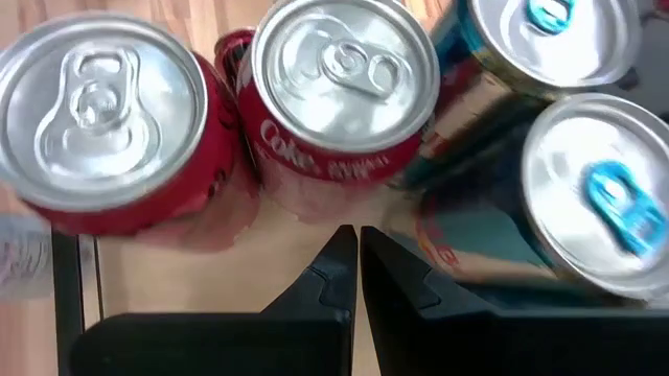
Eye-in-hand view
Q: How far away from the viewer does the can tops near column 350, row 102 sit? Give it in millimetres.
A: It's roughly 95 millimetres from the lens.
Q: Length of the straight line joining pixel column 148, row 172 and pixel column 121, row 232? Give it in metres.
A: 0.019 metres
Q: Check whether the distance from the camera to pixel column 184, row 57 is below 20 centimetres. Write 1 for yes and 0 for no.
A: 1
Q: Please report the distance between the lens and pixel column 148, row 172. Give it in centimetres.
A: 8.3 centimetres.
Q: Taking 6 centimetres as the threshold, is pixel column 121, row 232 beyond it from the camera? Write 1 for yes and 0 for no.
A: 1
